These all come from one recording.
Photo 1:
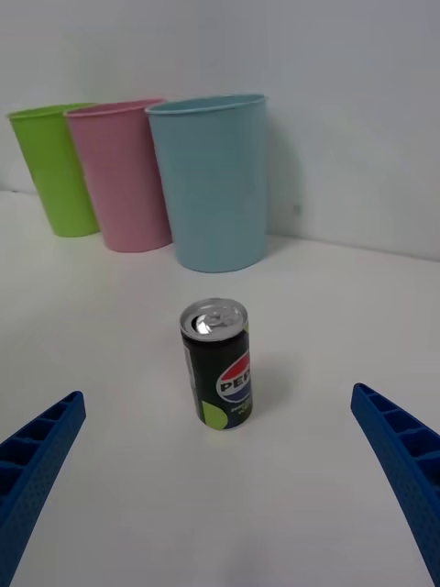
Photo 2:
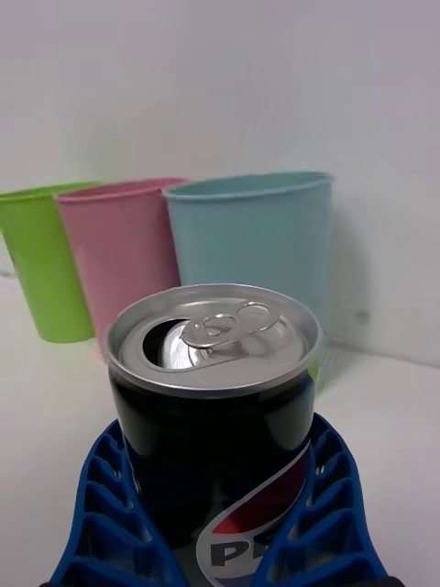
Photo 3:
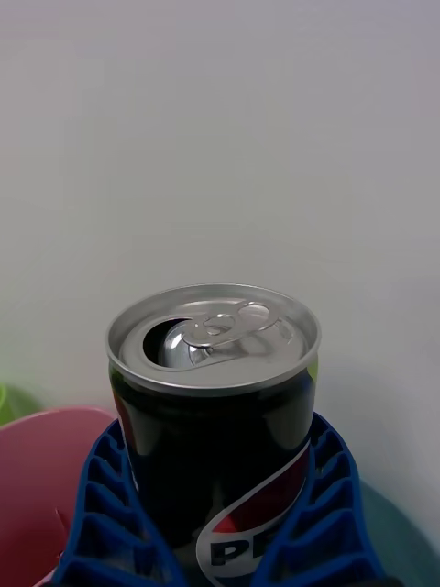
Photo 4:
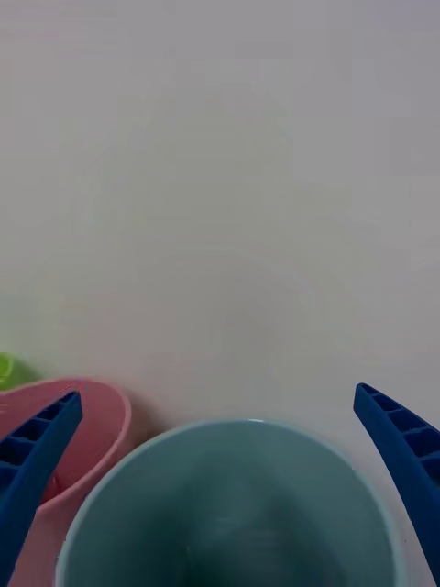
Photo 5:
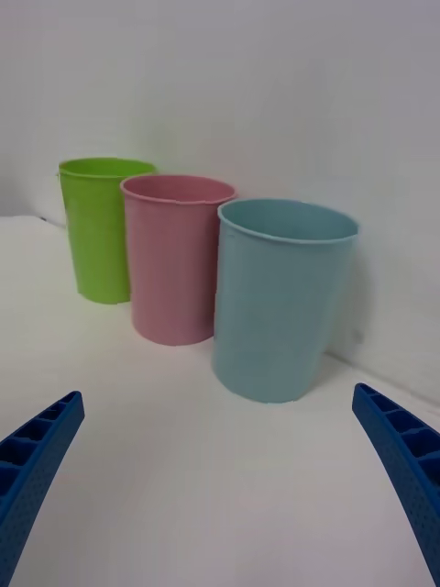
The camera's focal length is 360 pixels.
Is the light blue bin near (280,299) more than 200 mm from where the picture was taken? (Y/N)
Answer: Y
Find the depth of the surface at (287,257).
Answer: It's roughly 357 mm from the lens.
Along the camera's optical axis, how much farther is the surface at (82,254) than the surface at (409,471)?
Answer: Around 514 mm, I think.
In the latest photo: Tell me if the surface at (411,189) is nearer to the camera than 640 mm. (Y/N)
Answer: Y
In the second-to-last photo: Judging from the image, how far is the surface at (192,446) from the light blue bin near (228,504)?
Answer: Close to 56 mm.
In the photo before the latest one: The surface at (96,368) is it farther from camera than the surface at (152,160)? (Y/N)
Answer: Y
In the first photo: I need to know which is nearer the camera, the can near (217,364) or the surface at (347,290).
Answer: The can near (217,364) is nearer the lens.
